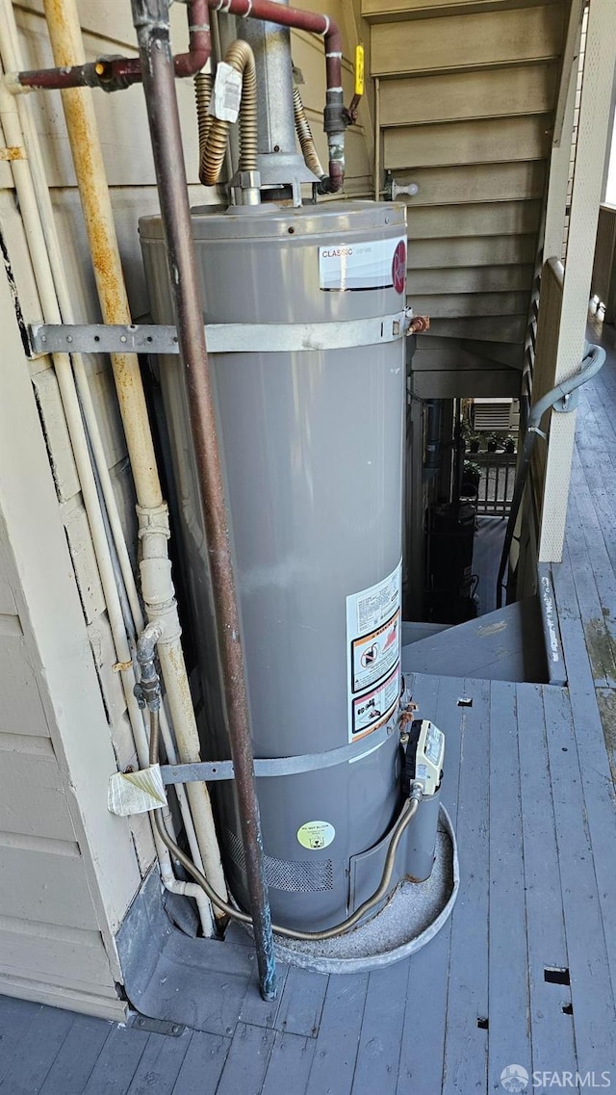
* **Euclidean distance the gray water heater tank at pixel (304, 525) to the pipe strap clamp at pixel (218, 335):** 0.4 m
* **Euclidean distance the flexible metal hose at pixel (277, 927) to the spot at (274, 482):** 1.0 m
* **Euclidean distance the spot at (582, 696) to the spot at (88, 652):** 1.6 m
* **the flexible metal hose at pixel (277, 927) or the pipe strap clamp at pixel (218, 335) in front:** the pipe strap clamp
* **the spot at (582, 696) or the gray water heater tank at pixel (304, 525) farther away:** the spot at (582, 696)
